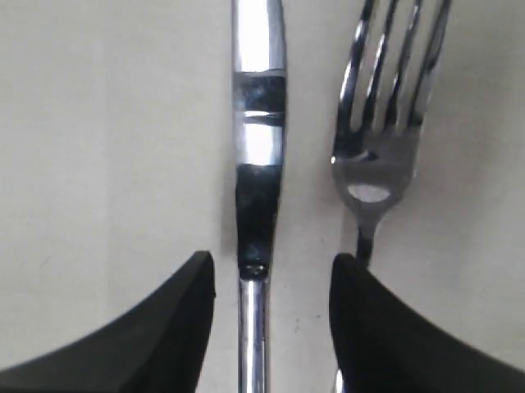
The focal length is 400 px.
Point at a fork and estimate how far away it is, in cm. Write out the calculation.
Position in the image: (374, 155)
Opposite edges: (337, 118), (420, 135)
Size in the image = √((420 - 337)² + (135 - 118)²) = 85 px
Actual size ≈ 2.5 cm
Depth = focal length · actual size / size in the image = 400 · 2.5 / 85 = 11.8 cm
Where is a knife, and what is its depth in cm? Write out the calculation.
Position in the image: (259, 49)
Opposite edges: (235, 196), (279, 196)
Size in the image = 279 - 235 = 44 px
Actual size ≈ 1.4 cm
Depth = focal length · actual size / size in the image = 400 · 1.4 / 44 = 12.7 cm
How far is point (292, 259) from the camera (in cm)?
13.7
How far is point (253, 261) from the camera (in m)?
0.14
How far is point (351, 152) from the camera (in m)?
0.12
